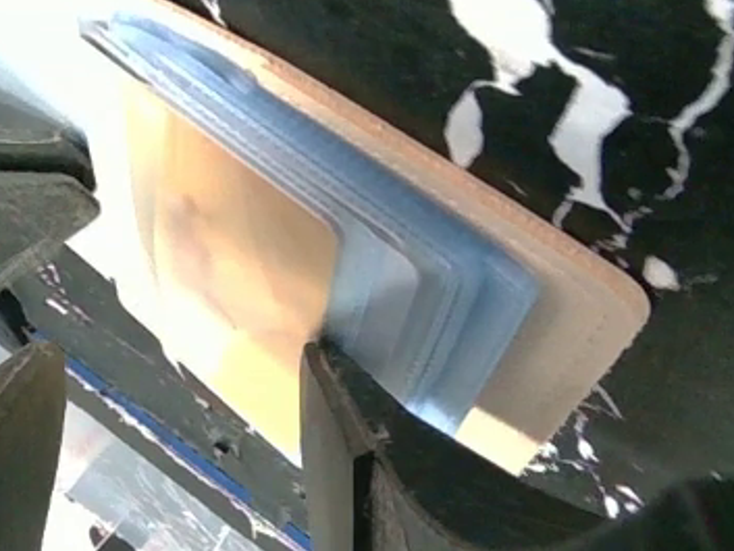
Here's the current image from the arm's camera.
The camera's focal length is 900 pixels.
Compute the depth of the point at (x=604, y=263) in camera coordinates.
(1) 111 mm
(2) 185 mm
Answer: (1) 111 mm
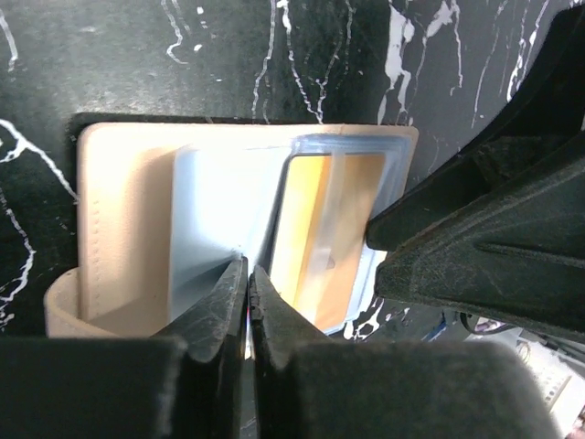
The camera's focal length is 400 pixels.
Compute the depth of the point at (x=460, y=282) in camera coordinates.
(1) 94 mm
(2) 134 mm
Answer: (2) 134 mm
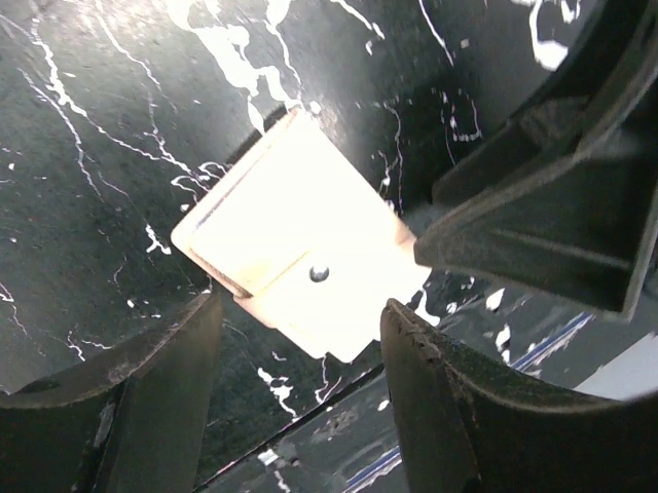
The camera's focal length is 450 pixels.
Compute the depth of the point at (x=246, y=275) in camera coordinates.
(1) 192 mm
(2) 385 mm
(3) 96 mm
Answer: (1) 192 mm
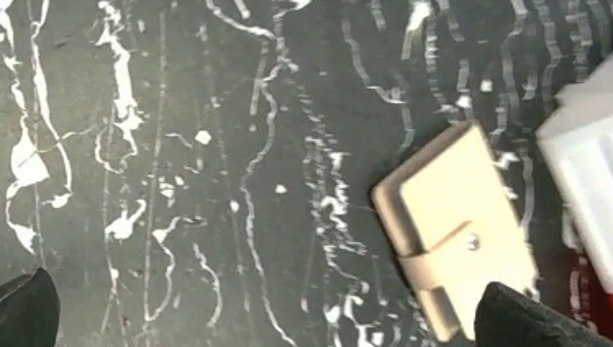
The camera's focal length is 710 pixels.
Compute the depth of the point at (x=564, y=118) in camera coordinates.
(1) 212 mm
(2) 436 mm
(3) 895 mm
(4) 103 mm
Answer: (2) 436 mm
